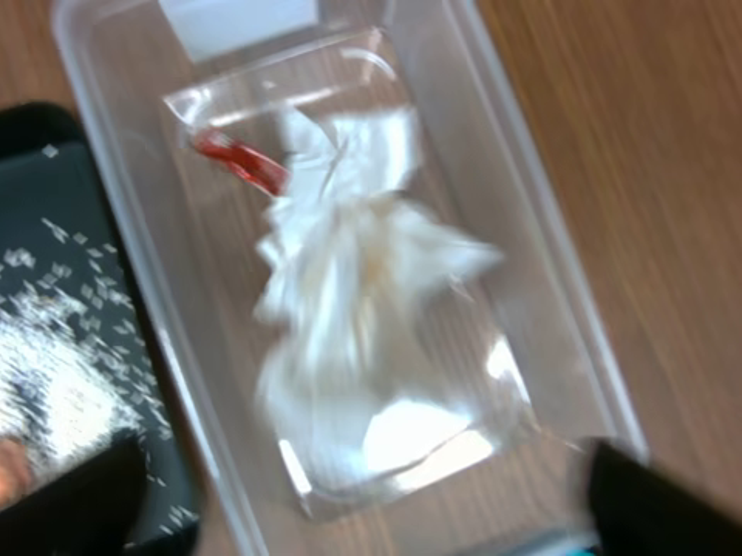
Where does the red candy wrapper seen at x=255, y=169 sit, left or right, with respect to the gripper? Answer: Left
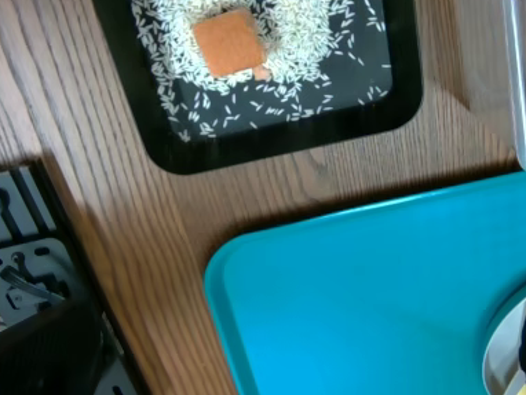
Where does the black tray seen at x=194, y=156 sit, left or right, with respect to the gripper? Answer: Left
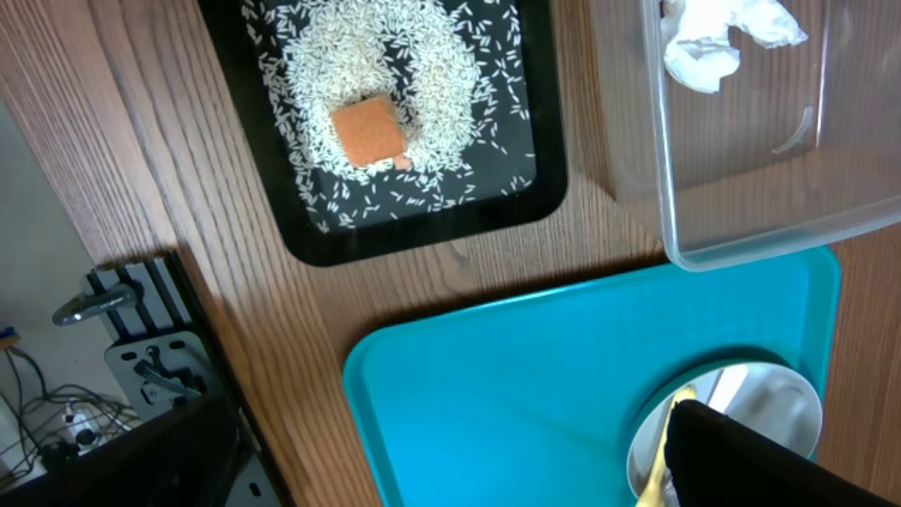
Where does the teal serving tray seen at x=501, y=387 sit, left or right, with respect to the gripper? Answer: Right
